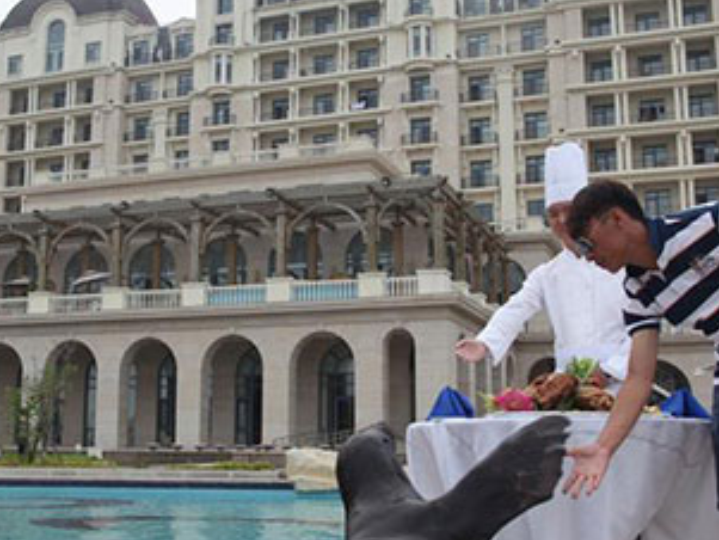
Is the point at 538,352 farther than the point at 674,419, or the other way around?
the point at 538,352

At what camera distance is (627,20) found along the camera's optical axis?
42.9 m

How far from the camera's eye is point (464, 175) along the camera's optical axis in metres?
43.9

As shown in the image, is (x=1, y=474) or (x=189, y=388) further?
(x=189, y=388)

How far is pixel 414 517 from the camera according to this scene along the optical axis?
8.29 feet

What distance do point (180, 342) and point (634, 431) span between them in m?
26.4

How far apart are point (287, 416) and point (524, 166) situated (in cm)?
2029

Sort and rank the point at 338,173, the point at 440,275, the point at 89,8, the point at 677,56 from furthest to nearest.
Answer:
1. the point at 89,8
2. the point at 677,56
3. the point at 338,173
4. the point at 440,275

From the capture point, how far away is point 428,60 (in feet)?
143

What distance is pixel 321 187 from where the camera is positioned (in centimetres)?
2795

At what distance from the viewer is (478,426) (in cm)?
322

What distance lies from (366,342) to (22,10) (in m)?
36.0

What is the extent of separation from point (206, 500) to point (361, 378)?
10994mm

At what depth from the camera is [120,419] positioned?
94.9 ft

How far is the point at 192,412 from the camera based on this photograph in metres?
28.3

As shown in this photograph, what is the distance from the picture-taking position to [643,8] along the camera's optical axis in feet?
140

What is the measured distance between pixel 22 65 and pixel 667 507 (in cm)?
5242

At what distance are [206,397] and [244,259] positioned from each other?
21.7 ft

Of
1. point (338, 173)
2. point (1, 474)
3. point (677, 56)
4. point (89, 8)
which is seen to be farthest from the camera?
point (89, 8)

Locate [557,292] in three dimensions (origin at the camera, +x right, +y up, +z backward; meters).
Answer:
(0.89, -0.10, -4.34)

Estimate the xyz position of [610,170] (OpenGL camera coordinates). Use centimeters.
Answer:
(1060, 421, -4087)

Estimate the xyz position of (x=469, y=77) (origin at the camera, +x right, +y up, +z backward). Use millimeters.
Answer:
(5097, 8993, -44568)

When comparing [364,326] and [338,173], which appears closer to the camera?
[364,326]
